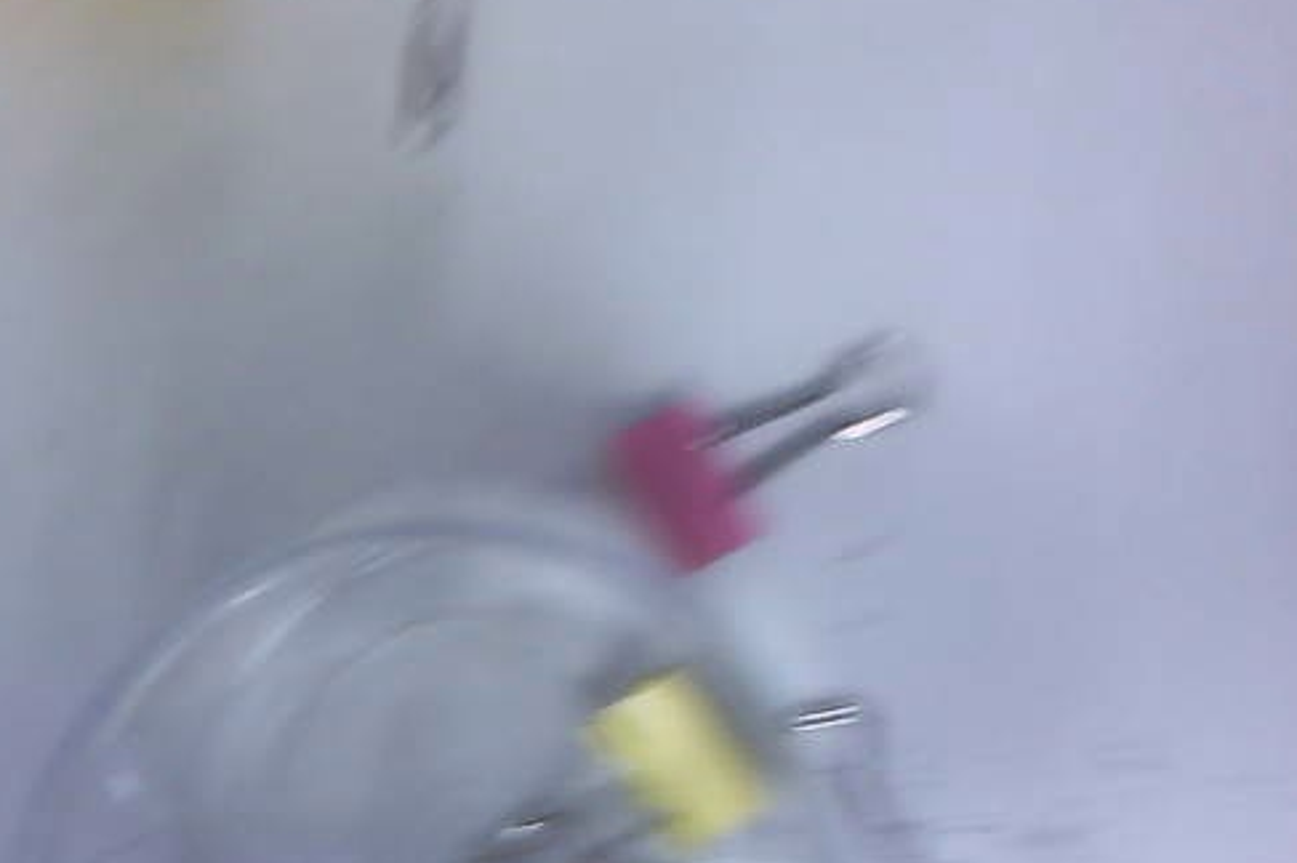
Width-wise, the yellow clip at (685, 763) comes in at 0.8 in.
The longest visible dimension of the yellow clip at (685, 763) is 1.1 in.
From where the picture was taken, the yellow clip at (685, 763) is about 7.6 in away.
